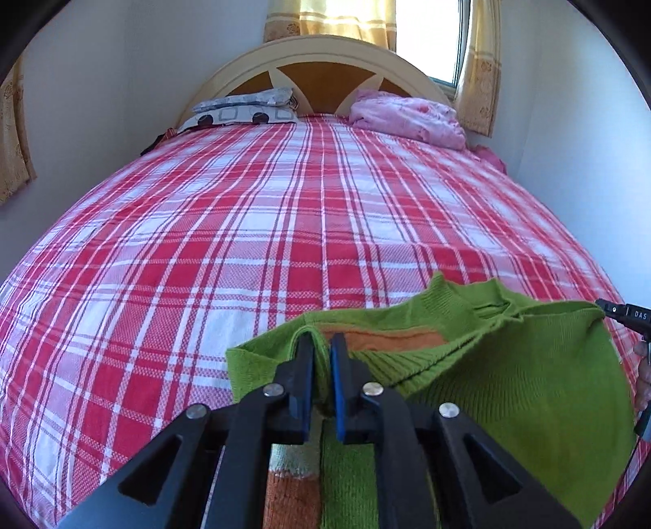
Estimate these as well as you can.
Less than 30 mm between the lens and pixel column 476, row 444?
No.
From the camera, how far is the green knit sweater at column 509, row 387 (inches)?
5 in.
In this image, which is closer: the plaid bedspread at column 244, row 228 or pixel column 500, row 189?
The plaid bedspread at column 244, row 228 is in front.
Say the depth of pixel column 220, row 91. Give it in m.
It's about 1.10 m away.
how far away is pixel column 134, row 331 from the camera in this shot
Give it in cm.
I'd say 17 cm.
